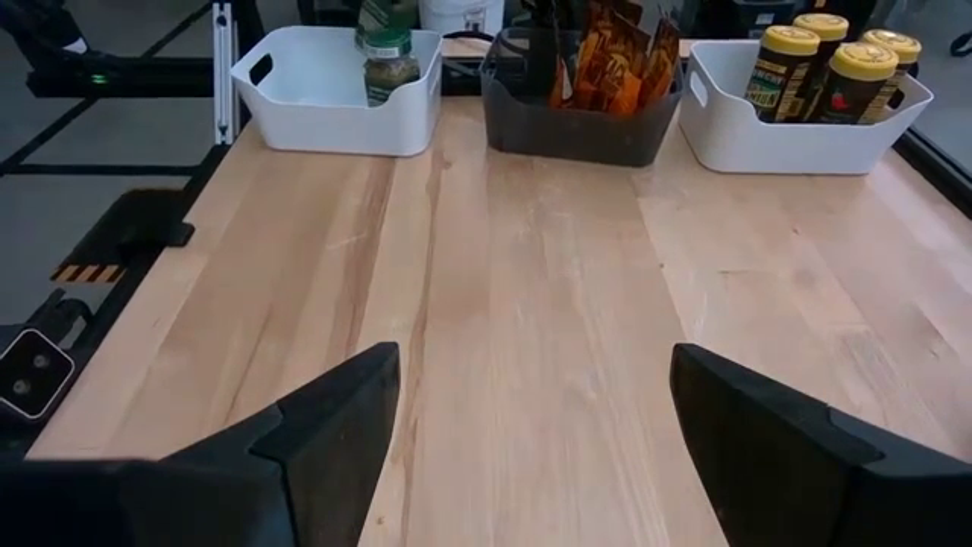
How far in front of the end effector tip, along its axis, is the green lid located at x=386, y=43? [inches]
16.1

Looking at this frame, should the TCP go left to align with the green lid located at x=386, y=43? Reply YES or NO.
YES

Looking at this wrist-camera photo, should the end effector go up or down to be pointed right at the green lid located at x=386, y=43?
up

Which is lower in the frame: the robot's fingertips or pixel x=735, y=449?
pixel x=735, y=449

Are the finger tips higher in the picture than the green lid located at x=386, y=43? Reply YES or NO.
NO

